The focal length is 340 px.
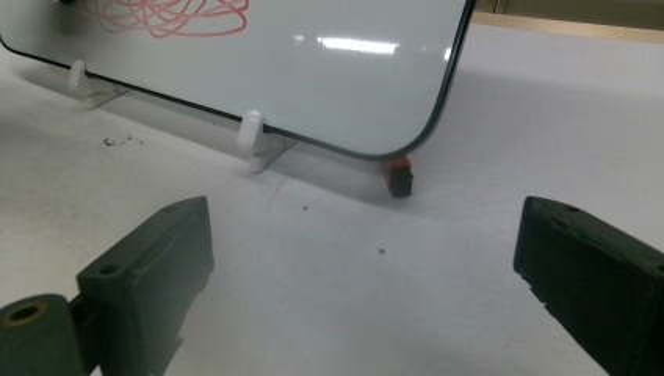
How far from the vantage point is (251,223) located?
0.174 metres

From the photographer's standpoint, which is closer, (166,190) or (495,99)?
(166,190)

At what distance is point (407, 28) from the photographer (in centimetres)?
15.7

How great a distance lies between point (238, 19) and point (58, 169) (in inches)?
5.82

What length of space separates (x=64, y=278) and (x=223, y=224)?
7.4 centimetres

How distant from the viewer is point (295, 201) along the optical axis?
0.183 m

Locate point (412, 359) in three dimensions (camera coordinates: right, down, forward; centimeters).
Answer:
(3.0, 6.3, 12.4)

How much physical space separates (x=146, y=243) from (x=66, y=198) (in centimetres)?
17.3

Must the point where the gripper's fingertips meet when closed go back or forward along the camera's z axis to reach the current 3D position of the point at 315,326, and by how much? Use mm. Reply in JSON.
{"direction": "forward", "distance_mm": 23}

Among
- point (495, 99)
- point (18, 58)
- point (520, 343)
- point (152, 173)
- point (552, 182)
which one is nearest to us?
point (520, 343)

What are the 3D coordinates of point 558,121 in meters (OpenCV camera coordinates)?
(0.147, -0.043, 0.220)

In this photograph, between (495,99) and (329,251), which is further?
(495,99)

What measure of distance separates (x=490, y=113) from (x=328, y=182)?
0.413 ft

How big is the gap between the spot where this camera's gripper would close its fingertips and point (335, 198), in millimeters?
71

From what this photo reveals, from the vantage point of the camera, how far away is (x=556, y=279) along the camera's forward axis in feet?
0.260

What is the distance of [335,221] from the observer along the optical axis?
6.77 inches

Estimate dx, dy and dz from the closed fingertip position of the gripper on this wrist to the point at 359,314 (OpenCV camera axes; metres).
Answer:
(0.002, 0.045, 0.025)

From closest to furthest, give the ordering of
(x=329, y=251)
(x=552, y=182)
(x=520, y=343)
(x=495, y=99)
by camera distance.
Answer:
(x=520, y=343) < (x=329, y=251) < (x=552, y=182) < (x=495, y=99)

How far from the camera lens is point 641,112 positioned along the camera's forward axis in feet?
0.728

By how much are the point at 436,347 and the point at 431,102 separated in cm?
10.2

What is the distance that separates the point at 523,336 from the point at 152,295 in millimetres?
129

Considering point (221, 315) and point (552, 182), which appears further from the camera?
point (552, 182)

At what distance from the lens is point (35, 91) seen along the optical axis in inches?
11.52

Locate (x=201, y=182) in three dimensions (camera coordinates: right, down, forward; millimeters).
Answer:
(-76, -3, 198)

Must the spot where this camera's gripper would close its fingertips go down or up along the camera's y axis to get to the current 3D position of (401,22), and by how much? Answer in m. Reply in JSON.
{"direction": "up", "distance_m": 0.084}

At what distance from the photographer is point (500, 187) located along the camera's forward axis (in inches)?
7.17

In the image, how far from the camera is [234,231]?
171mm
